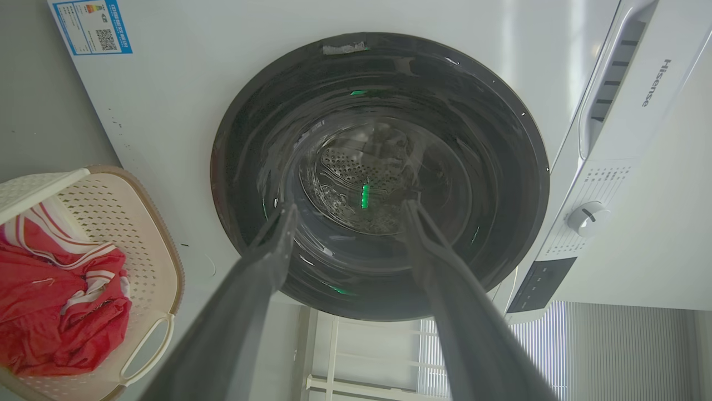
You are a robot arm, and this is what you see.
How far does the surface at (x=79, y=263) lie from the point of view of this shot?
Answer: about 41 cm
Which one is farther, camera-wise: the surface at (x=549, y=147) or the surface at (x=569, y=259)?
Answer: the surface at (x=569, y=259)
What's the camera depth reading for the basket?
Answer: about 44 cm
